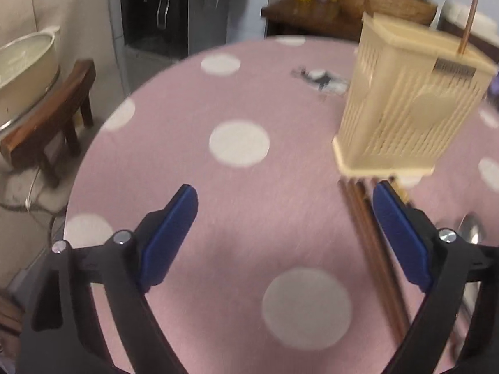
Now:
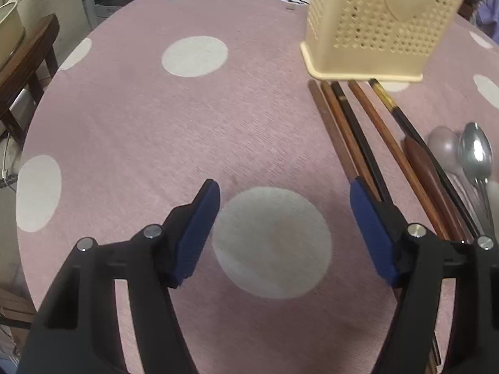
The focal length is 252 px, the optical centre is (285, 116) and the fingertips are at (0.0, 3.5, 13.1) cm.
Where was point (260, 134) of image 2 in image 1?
[299, 225]
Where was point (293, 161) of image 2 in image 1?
[325, 250]
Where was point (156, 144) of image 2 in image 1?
[209, 227]
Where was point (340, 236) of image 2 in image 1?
[359, 305]
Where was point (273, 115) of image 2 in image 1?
[309, 209]
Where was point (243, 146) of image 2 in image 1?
[285, 236]
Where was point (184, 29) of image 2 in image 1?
[226, 110]
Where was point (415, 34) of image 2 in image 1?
[431, 139]
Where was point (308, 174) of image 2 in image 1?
[336, 260]
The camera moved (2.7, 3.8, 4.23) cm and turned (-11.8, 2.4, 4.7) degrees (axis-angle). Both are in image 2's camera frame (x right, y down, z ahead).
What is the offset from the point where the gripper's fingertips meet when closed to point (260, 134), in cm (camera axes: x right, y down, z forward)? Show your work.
In image 1: (299, 225)
Lens distortion: small
With the camera's turn undone = (299, 225) rotated by (11.8, -2.4, -4.7) degrees = (294, 167)
Shift in x = 294 - 260 = 34 px
Pixels from centre = 294 - 285 = 9 px
Depth = (focal length * move right - pixels from centre * move ahead) / shift = (252 * 2.7 - 9 * 4.23) / 34 = (680.4 - 38.07) / 34 = 642.33 / 34 = 18.9 cm
Right of the camera = (x - centre x) * depth / focal length = (260 - 285) * 18.9 / 252 = -1.9 cm
Down from the camera = (y - centre y) * depth / focal length = (134 - 116) * 18.9 / 252 = 1.3 cm
From the fingertips = (right, down, depth) - fingertips = (-1.9, 1.3, 18.9) - (0.0, 3.5, 13.1) = (-1.9, -2.2, 5.8) cm
If I closed now, would that point be between the fingertips? no
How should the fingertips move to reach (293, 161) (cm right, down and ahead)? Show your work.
In image 1: (325, 250)
Lens distortion: too large to triangulate
Depth ~ 16.8 cm
Right of the camera = (x - centre x) * depth / focal length = (293 - 285) * 16.8 / 252 = 0.5 cm
Down from the camera = (y - centre y) * depth / focal length = (161 - 116) * 16.8 / 252 = 3.0 cm
From the fingertips = (right, down, depth) - fingertips = (0.5, 3.0, 16.8) - (0.0, 3.5, 13.1) = (0.5, -0.5, 3.7) cm
If I closed now, would that point be between the fingertips? no
